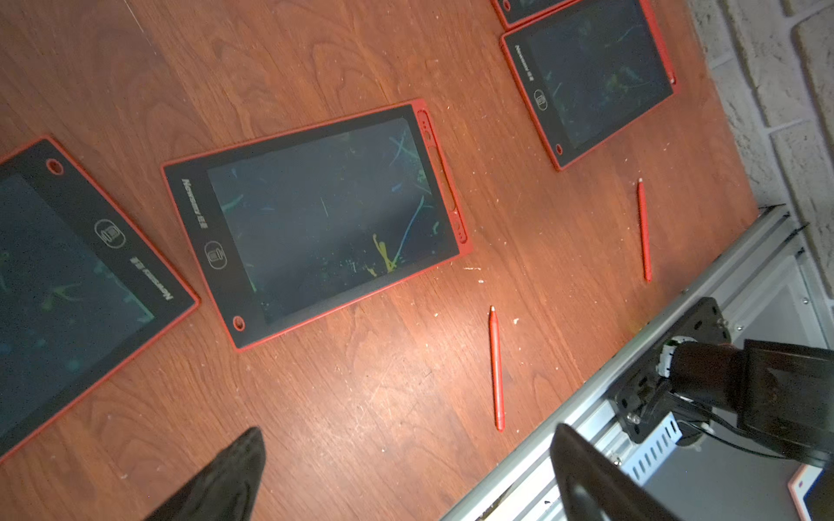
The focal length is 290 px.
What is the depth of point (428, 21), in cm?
27.9
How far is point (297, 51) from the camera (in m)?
0.247
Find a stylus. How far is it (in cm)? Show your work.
Pixel: (496, 369)
Edges: (492, 306), (501, 431)
Size in pixels = √((501 - 492)² + (431 - 306)²) = 125 px
Actual size ≈ 11.9 cm
Distance = focal length · actual size / size in pixels = 290 · 11.9 / 125 = 27.6 cm
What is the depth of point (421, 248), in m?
0.273
